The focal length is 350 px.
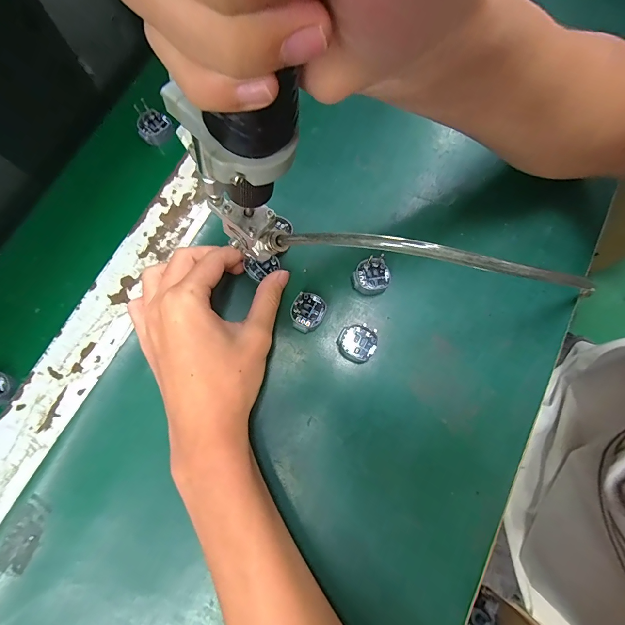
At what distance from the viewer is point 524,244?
289 mm

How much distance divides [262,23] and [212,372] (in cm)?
16.8

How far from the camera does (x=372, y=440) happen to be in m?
0.248

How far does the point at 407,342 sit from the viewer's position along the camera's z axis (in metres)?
0.266

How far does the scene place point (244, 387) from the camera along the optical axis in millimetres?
212

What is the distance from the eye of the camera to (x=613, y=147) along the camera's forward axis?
22.2 centimetres

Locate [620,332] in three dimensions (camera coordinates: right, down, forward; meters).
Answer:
(0.966, 0.064, 1.102)

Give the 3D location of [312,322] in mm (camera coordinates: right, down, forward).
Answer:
(0, 8, 259)

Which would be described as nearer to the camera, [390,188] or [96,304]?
[96,304]

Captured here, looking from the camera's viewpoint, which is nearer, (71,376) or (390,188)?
(71,376)

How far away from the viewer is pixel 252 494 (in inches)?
7.70

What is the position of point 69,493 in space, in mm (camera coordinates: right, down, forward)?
(-162, 121, 229)

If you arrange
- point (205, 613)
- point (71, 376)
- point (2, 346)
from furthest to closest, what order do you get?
point (2, 346)
point (71, 376)
point (205, 613)

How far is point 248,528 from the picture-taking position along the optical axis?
186mm

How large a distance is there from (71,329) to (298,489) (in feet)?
0.673

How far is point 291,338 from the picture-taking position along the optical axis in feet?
0.855

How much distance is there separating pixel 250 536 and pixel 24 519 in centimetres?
15.9

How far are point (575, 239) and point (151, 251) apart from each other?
0.341 meters

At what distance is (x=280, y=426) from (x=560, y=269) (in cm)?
25.3

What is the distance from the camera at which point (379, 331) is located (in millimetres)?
266

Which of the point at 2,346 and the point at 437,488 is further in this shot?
the point at 2,346

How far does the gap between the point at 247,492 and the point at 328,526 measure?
0.077 m

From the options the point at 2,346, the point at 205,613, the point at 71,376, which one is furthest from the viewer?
the point at 2,346
